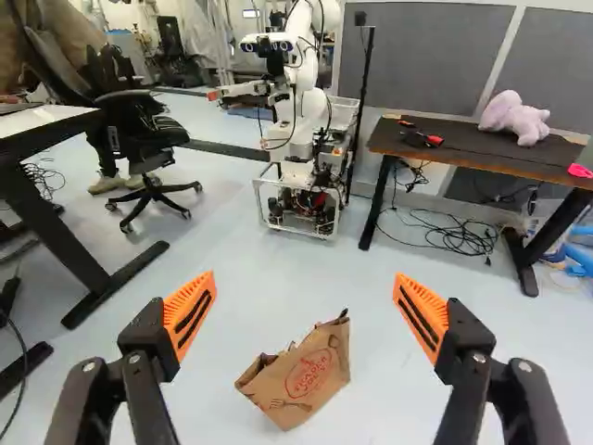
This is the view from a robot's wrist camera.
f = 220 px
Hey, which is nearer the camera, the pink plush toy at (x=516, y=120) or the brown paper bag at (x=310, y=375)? The closer one is the brown paper bag.
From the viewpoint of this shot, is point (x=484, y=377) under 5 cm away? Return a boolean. False
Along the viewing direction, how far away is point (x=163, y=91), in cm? 509.2 cm or so.
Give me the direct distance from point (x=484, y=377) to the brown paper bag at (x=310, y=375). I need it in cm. About 74.2 cm.
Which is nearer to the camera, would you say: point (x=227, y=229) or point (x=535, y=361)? That's point (x=535, y=361).
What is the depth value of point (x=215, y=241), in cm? Its depth is about 141.9 cm.
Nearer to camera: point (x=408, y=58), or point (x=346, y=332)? It looks like point (x=346, y=332) is nearer.
